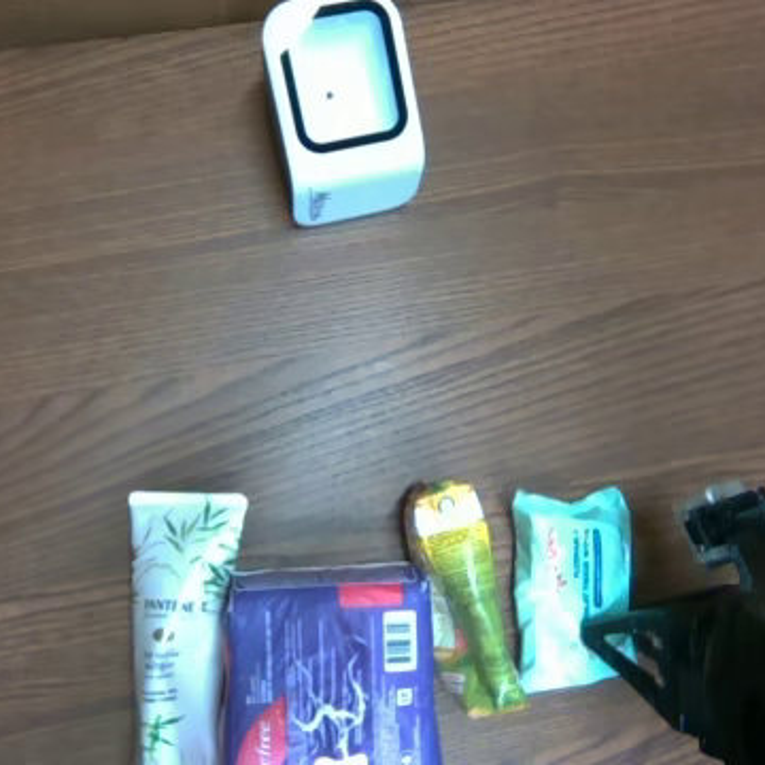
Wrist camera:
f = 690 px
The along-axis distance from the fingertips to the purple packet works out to 220 mm.
